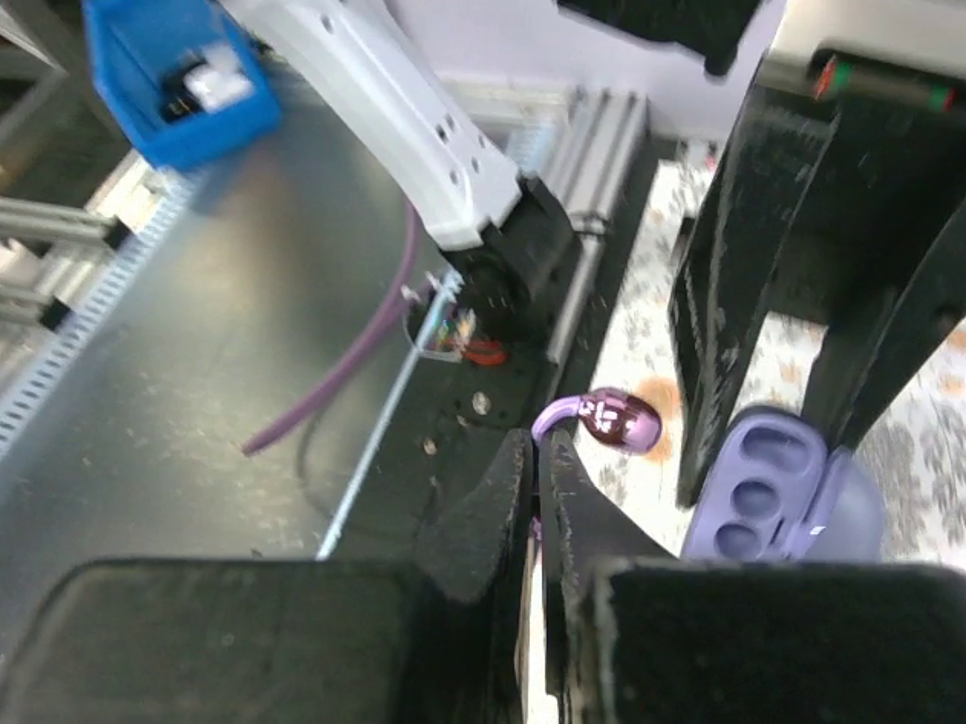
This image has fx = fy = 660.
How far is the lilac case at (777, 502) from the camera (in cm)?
17.5
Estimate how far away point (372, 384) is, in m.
0.573
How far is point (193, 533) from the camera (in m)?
0.525
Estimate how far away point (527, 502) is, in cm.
10.2
